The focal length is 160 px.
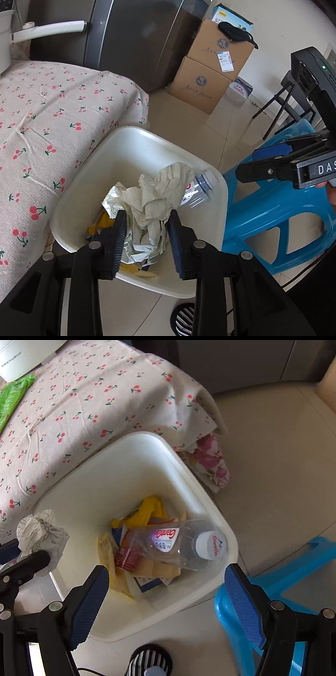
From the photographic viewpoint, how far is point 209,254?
69 millimetres

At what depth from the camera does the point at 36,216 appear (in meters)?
0.097

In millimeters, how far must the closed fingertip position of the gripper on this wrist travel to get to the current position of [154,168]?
176

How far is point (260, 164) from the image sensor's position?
18.3 cm

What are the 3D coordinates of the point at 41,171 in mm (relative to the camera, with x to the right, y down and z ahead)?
(-121, 2, 117)

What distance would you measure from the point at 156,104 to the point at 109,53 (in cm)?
54.8

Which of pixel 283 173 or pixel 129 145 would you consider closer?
pixel 283 173

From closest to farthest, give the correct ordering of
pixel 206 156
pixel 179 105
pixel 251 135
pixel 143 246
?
pixel 143 246
pixel 206 156
pixel 179 105
pixel 251 135

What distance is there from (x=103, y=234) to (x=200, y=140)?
2.711ft

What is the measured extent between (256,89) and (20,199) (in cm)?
269.8

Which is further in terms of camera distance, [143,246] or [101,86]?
[101,86]

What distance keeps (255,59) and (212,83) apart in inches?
63.13

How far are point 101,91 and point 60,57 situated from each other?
0.369 meters

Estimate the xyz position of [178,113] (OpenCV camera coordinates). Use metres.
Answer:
(0.071, -0.334, 0.939)

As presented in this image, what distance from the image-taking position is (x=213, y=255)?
6.8 centimetres

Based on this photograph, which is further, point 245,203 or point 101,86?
point 245,203

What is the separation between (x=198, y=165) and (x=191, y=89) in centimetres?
87.2

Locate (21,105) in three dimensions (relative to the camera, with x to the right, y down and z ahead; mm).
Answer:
(-216, -99, 148)

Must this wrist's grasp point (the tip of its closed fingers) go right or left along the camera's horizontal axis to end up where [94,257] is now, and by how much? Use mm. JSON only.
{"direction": "left", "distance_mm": 18}

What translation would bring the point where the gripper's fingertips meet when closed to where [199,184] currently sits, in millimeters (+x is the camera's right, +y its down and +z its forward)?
(71, -12, 143)

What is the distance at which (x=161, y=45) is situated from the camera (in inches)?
23.74

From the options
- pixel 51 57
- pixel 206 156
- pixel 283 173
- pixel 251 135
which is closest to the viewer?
pixel 283 173

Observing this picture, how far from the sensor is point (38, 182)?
111 millimetres

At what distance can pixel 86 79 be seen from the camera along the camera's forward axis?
22.9 cm

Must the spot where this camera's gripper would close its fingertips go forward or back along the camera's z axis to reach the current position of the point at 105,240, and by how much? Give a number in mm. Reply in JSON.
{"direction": "back", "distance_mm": 52}

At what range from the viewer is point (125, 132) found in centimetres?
25.2

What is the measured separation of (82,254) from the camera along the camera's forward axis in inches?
2.43
